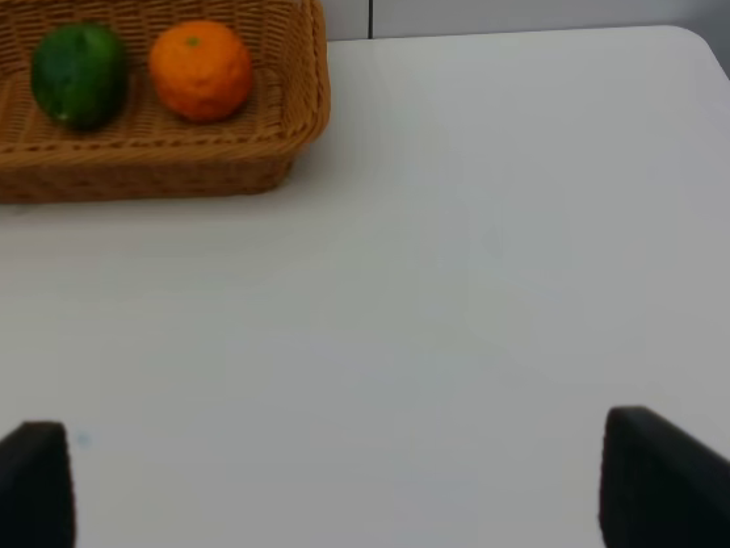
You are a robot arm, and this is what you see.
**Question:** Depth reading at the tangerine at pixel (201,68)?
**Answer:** ~55.0 cm

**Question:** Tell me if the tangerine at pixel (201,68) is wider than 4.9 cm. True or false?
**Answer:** True

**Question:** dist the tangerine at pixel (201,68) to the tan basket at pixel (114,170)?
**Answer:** ~9.9 cm

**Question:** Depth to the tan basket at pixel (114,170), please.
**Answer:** ~50.7 cm

